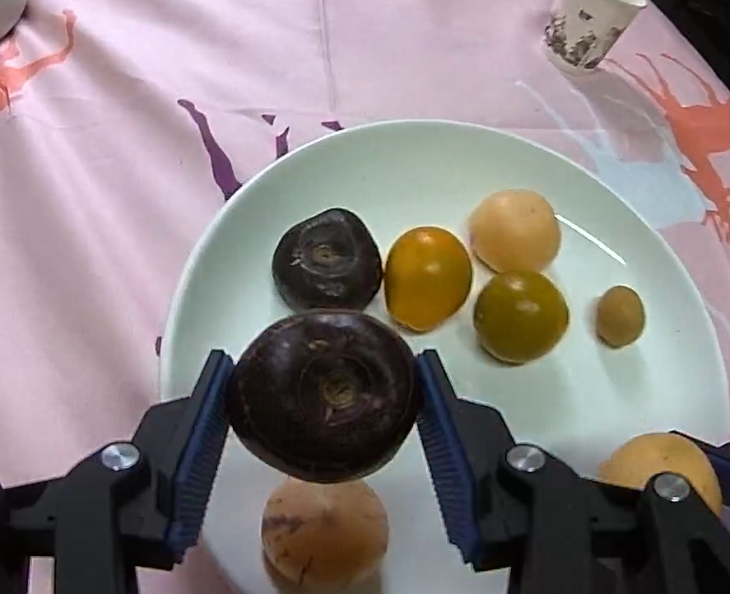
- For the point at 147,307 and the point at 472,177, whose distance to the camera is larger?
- That's the point at 472,177.
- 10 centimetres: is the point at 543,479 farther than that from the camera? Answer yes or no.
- No
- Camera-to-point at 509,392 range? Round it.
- I'd estimate 22 centimetres.
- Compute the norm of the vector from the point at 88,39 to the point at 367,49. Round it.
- Around 20 centimetres.
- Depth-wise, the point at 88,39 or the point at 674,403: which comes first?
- The closer one is the point at 674,403.
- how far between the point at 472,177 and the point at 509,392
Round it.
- approx 11 centimetres
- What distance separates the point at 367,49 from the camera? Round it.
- The depth is 32 centimetres.
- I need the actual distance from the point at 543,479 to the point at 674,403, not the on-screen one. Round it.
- ~19 centimetres
